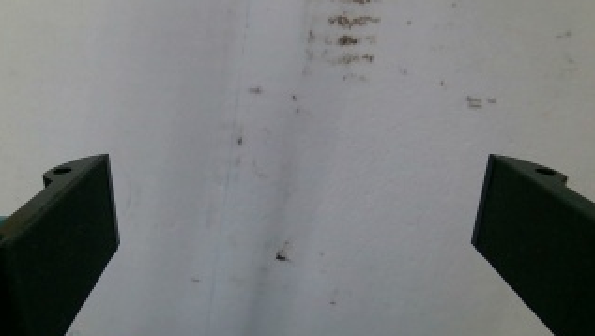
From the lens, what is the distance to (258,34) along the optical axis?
0.241 metres

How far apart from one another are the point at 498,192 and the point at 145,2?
0.225m

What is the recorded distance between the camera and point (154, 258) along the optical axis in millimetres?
256

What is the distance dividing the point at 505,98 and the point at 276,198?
0.143 metres

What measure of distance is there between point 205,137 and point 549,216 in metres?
0.197

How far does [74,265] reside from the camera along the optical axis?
7.8 cm

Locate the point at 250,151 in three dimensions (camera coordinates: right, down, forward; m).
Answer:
(-0.029, -0.010, 0.248)

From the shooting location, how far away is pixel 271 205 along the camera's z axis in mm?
251

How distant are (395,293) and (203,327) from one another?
0.402 ft

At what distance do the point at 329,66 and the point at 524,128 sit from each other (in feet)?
0.381

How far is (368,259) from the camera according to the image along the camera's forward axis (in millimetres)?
253

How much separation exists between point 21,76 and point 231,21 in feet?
0.468

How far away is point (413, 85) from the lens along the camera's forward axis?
9.52 inches

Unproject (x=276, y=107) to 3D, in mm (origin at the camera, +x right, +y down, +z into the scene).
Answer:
(-13, -36, 245)

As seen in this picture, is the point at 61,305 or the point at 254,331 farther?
the point at 254,331

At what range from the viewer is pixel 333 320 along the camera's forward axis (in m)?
0.257

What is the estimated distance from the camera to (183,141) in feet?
0.815

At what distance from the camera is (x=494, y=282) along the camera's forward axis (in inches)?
9.93

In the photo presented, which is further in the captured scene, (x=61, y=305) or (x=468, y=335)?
(x=468, y=335)

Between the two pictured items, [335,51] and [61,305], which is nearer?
[61,305]

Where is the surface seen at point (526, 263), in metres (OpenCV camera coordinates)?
(0.049, 0.020, 0.092)
